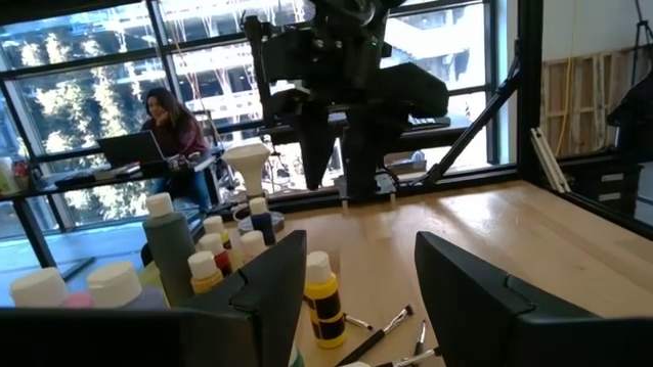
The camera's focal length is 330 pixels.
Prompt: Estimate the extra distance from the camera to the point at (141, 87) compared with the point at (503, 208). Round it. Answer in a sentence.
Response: Measured from the camera, the point at (141, 87) sits behind the point at (503, 208) by 2.5 meters.

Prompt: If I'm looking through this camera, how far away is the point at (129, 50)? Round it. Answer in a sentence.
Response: The point at (129, 50) has a depth from the camera of 3.0 meters.

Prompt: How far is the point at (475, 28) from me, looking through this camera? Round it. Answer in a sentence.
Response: The z-distance from the camera to the point at (475, 28) is 3.2 meters.

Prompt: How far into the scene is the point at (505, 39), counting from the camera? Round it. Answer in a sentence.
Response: The camera sees the point at (505, 39) at a depth of 3.1 meters.

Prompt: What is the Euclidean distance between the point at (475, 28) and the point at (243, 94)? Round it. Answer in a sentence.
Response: A straight line from the point at (475, 28) to the point at (243, 94) would be 2.4 meters long.

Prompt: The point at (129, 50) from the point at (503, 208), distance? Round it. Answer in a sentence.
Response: The 3D distance between the point at (129, 50) and the point at (503, 208) comes to 3.5 meters.

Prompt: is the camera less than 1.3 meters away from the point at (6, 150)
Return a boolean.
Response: False

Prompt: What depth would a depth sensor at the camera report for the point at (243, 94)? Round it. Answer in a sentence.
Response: The estimated depth of the point at (243, 94) from the camera is 3.2 meters.

